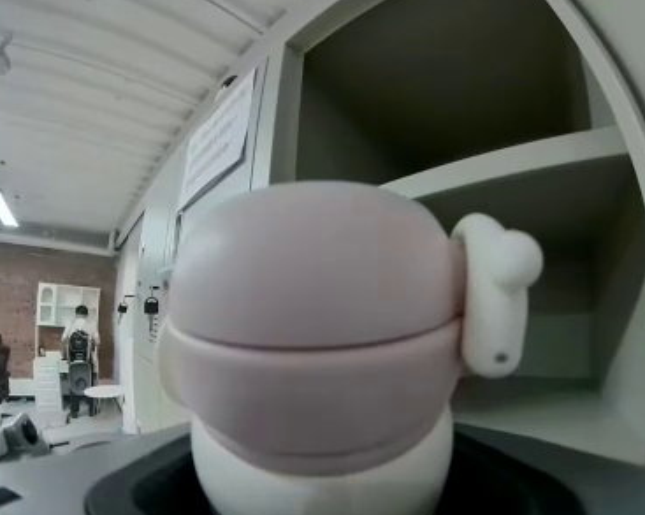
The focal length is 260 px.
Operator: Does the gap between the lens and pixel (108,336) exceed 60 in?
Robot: Yep.
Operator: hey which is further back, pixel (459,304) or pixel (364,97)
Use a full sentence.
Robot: Between pixel (364,97) and pixel (459,304), the one that lies farther from the camera is pixel (364,97).
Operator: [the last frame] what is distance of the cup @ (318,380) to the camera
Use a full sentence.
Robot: Looking through the camera, the cup @ (318,380) is about 1.9 in away.
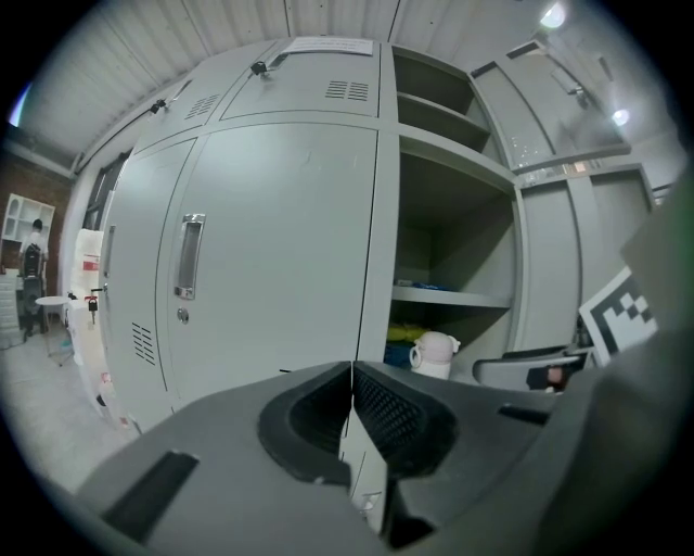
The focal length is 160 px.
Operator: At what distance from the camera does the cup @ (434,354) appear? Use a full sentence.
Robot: The distance between the lens and the cup @ (434,354) is 9.1 in.
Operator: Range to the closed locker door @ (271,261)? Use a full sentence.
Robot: Measured from the camera, the closed locker door @ (271,261) is 6.4 in away.
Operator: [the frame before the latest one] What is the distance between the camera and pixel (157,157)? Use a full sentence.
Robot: The distance from the camera to pixel (157,157) is 85.8 in.
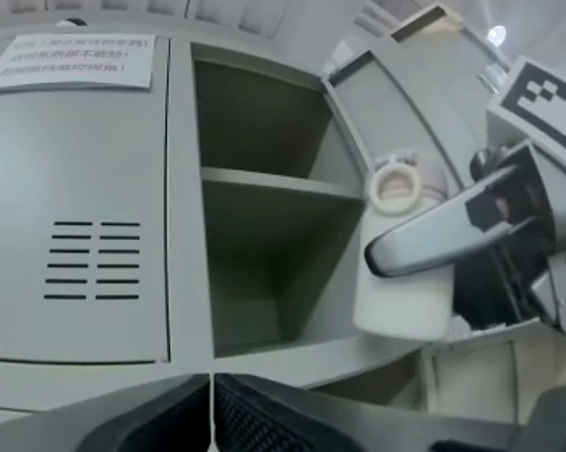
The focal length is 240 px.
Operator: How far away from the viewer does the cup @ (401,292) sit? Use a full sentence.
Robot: From the lens, the cup @ (401,292) is about 5.7 in away.
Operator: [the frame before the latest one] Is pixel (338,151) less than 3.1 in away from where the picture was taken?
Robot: Nope.
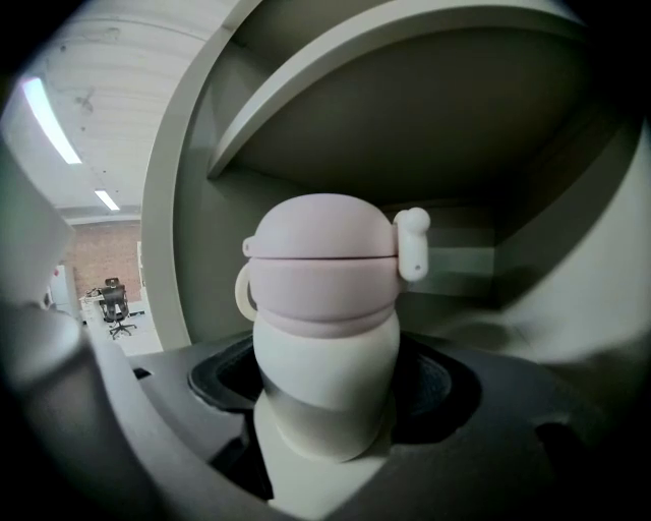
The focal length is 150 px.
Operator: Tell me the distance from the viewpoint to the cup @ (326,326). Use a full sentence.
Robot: As far as I can tell, the cup @ (326,326) is 1.6 in from the camera.
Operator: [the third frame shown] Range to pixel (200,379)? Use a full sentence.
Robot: The photo places pixel (200,379) at a depth of 3.5 in.
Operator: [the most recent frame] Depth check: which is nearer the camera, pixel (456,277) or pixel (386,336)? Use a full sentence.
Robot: Looking at pixel (456,277) and pixel (386,336), the camera sits closer to pixel (386,336).
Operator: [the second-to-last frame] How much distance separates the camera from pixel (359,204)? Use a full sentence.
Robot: Pixel (359,204) lies at roughly 16.4 in from the camera.
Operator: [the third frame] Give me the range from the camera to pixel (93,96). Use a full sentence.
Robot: As far as I can tell, pixel (93,96) is 7.4 in from the camera.
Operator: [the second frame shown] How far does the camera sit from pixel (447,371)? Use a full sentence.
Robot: The estimated depth of pixel (447,371) from the camera is 9.1 in.
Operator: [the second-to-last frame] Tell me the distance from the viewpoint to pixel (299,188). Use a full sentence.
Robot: Pixel (299,188) is at a depth of 13.5 in.
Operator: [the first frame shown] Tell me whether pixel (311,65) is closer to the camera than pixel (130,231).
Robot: Yep.
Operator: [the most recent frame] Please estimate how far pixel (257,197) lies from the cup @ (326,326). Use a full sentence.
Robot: From pixel (257,197) to the cup @ (326,326) it is 6.7 in.
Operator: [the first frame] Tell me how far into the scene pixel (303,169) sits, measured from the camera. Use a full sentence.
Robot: The estimated depth of pixel (303,169) from the camera is 10.5 in.
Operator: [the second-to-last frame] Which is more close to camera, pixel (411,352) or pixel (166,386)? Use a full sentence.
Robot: Of pixel (411,352) and pixel (166,386), nearest the camera position is pixel (166,386).
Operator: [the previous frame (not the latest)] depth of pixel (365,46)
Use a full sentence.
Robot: Pixel (365,46) sits 15.5 in from the camera.
